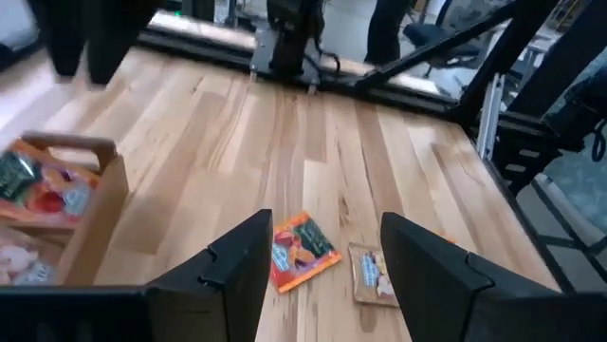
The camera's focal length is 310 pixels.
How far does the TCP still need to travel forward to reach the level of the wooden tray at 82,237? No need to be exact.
4 in
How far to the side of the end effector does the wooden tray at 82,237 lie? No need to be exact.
Left: 7 in
